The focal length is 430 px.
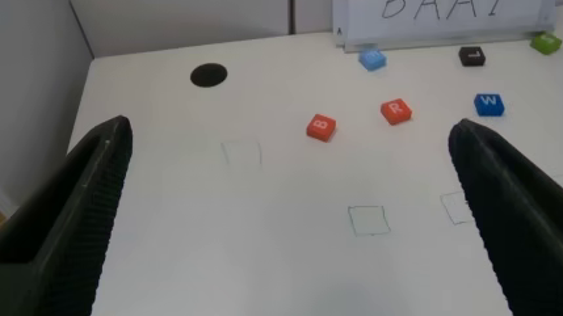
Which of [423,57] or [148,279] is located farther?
[423,57]

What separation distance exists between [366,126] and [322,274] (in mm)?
225

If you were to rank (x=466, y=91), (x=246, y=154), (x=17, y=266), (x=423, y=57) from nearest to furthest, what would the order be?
(x=17, y=266) < (x=246, y=154) < (x=466, y=91) < (x=423, y=57)

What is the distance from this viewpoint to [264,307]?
434mm

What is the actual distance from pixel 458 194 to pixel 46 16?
0.62m

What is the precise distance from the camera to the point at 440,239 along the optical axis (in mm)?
478

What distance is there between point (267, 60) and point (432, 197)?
33.3 centimetres

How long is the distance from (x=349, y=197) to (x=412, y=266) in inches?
4.15

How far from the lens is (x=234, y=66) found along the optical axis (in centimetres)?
67.9

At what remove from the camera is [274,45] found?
0.71 m

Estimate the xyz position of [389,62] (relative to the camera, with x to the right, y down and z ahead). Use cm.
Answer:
(16.8, -15.1, 67.2)

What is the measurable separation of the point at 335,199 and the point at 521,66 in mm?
381

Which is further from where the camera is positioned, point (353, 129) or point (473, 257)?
point (353, 129)

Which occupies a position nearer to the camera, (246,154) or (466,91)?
(246,154)

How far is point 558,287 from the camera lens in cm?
8.2

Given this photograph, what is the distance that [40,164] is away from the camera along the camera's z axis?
595 millimetres

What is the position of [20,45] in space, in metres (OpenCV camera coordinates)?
(-0.359, -0.155, 0.553)

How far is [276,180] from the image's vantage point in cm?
53.4

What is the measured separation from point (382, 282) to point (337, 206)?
10.1cm

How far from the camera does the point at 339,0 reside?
0.66 meters

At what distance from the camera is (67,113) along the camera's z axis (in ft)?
2.23

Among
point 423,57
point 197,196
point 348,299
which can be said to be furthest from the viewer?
point 423,57

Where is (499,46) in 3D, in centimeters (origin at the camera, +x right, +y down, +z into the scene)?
(34.5, -17.7, 68.6)
